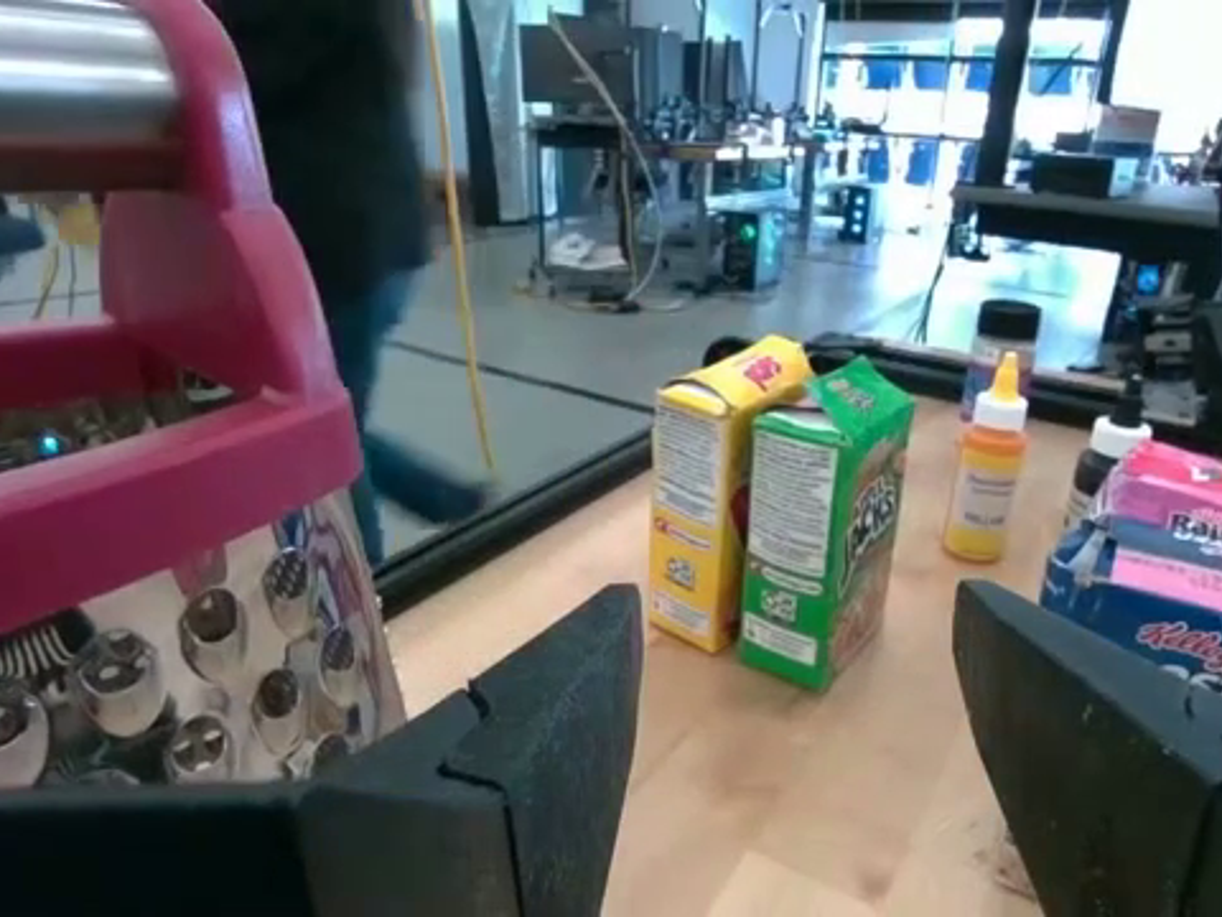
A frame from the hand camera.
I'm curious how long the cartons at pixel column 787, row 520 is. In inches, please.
It comes to about 5.4 in.
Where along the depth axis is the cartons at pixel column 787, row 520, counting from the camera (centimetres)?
It's about 33.2 cm away.
